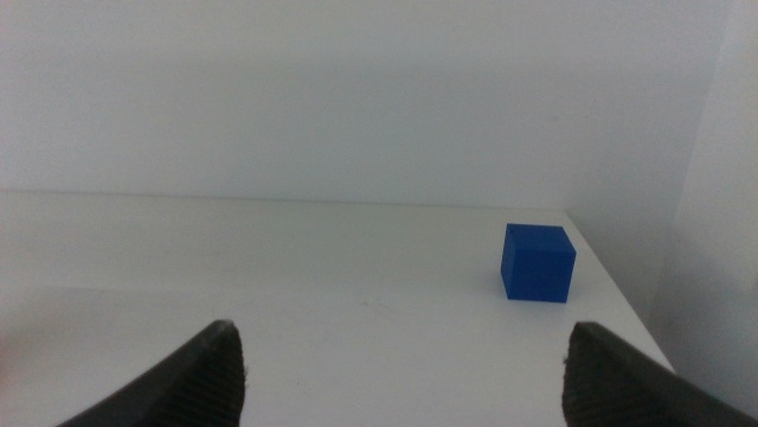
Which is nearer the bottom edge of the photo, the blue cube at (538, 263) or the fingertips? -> the fingertips
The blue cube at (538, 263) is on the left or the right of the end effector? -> right
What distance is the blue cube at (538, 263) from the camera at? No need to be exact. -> 47 centimeters
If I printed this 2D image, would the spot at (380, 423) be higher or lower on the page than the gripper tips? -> lower
